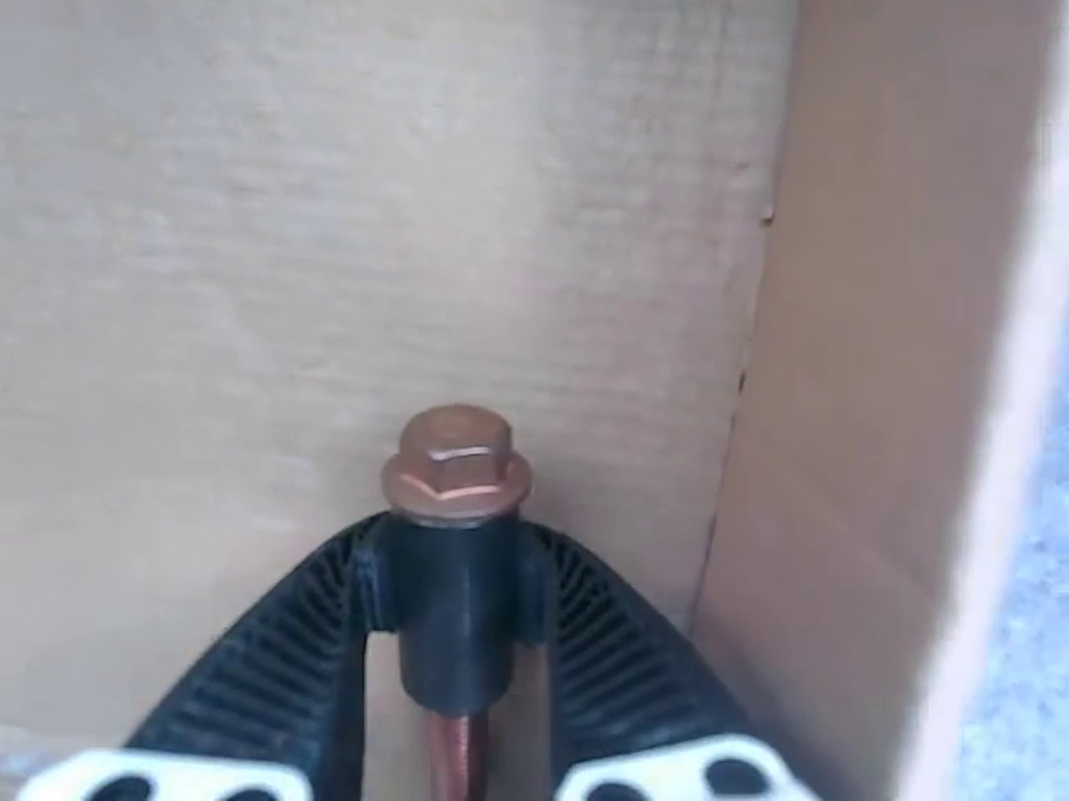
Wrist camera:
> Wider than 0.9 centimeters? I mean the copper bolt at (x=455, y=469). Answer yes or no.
yes
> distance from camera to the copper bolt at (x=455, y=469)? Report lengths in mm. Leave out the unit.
104
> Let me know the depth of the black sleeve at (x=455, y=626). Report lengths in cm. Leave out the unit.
11.0
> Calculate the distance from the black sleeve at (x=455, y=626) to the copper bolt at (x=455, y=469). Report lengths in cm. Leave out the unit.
2.4
